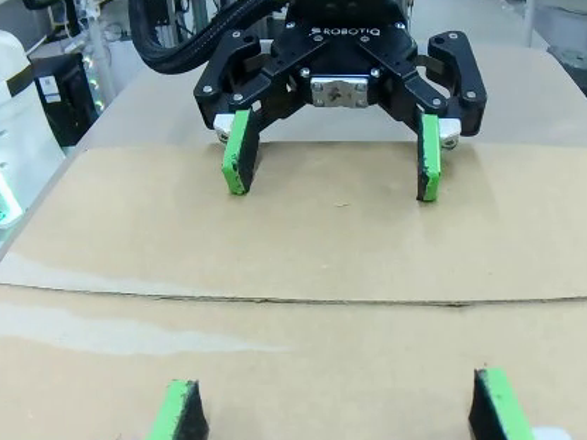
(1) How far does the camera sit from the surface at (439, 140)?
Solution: 23.8 cm
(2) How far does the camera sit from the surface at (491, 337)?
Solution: 16.5 cm
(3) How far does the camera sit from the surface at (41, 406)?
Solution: 16.8 cm
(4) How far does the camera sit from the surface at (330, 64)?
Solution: 27.3 cm
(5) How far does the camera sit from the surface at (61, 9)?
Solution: 364.9 cm
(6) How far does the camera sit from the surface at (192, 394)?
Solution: 12.6 cm
